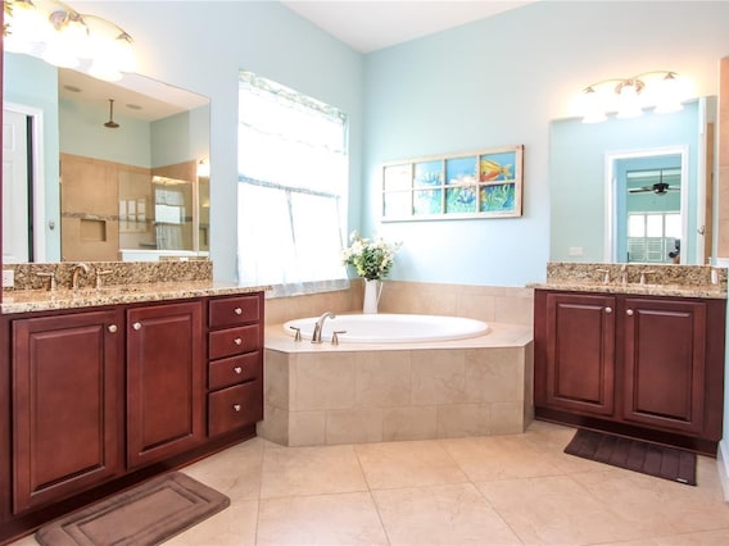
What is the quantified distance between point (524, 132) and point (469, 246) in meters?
0.93

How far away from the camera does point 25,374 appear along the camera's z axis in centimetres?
172

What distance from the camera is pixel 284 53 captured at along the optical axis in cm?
355

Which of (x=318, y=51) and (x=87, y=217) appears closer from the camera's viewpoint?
(x=87, y=217)

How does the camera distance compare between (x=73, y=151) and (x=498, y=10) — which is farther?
(x=498, y=10)

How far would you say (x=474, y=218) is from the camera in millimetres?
3770

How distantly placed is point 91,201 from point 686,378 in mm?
3239

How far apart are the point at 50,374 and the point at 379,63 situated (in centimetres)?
358

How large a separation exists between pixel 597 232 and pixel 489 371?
1.29m

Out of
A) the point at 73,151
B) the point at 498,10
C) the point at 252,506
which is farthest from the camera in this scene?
the point at 498,10

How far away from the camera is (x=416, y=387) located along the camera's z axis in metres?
2.72

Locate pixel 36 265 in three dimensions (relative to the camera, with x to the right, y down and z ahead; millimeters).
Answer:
(-1527, -33, 2230)

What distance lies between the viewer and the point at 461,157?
381 cm

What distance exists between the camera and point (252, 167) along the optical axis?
11.0 ft

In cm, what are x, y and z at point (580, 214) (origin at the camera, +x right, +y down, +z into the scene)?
(150, -40, 333)

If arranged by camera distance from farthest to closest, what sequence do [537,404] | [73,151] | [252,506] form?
[537,404], [73,151], [252,506]

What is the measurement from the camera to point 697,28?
9.66 ft

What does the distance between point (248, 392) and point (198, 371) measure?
365mm

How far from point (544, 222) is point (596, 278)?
53 cm

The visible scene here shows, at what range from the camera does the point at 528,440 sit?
107 inches

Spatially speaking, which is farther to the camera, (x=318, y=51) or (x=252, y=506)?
(x=318, y=51)

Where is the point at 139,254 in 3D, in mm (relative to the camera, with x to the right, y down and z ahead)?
(-1250, -103, 2661)

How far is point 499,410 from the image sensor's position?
9.14ft
